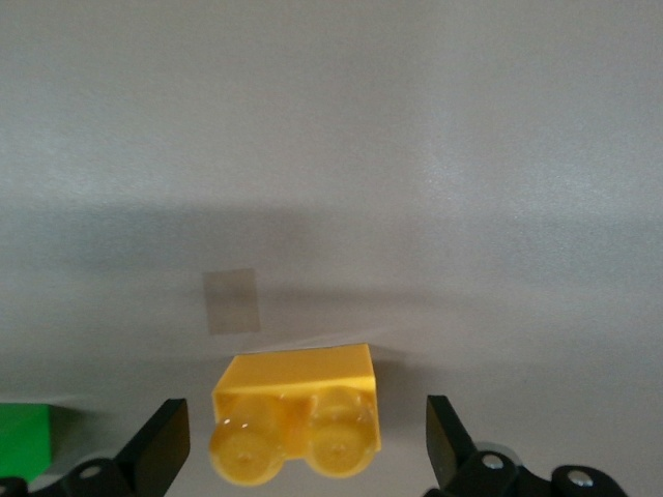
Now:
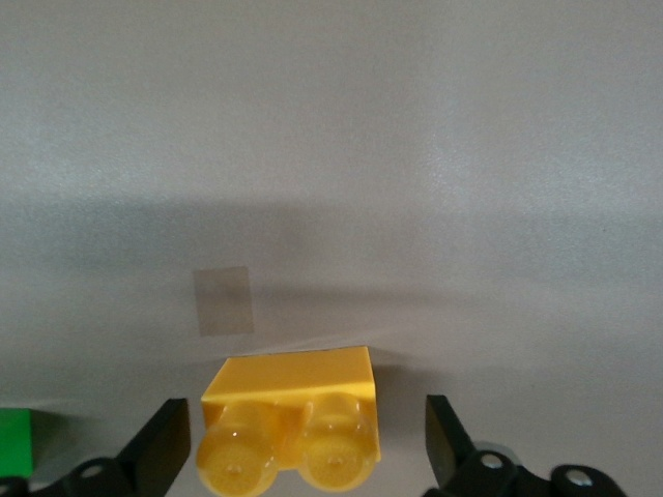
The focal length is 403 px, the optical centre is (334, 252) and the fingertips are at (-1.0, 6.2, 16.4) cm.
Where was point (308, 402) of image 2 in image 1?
[312, 395]
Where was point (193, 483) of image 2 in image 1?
[205, 470]
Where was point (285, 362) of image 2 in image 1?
[290, 359]
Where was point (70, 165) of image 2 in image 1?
[88, 173]
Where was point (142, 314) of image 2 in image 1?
[155, 314]
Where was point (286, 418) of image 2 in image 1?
[292, 410]
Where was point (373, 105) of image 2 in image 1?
[372, 116]
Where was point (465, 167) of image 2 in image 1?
[459, 174]
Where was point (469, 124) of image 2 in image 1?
[463, 134]
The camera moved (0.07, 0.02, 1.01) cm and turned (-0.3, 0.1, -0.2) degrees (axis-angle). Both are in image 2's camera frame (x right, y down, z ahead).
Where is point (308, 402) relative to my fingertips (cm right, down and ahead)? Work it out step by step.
Same point in image 1: (312, 395)
Lens distortion: small
With the camera's turn undone = (312, 395) rotated by (0.3, -0.1, 0.2) degrees = (311, 393)
Parallax in y = 393 - 402 = -9 px, too small to triangulate
Depth ~ 14.8 cm
Right of the camera = (x - centre x) * depth / focal length = (308 - 334) * 14.8 / 403 = -1.0 cm
Down from the camera = (y - centre y) * depth / focal length = (402 - 252) * 14.8 / 403 = 5.5 cm
Offset = (right, down, depth) - fingertips = (-1.0, 5.5, 14.8) - (-1.0, 6.2, 16.4) = (0.0, -0.7, -1.6) cm
Between the fingers? yes
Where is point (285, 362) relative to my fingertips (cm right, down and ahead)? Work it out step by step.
Same point in image 1: (290, 359)
Lens distortion: small
With the camera's turn undone = (290, 359) rotated by (0.3, -0.1, 0.2) degrees = (289, 357)
Parallax in y = 357 - 362 = -5 px, too small to triangulate
Depth ~ 17.0 cm
Right of the camera = (x - centre x) * depth / focal length = (285 - 334) * 17.0 / 403 = -2.1 cm
Down from the camera = (y - centre y) * depth / focal length = (362 - 252) * 17.0 / 403 = 4.6 cm
Offset = (right, down, depth) - fingertips = (-2.1, 4.6, 17.0) - (-1.0, 6.2, 16.4) = (-1.1, -1.6, 0.6) cm
Between the fingers? maybe
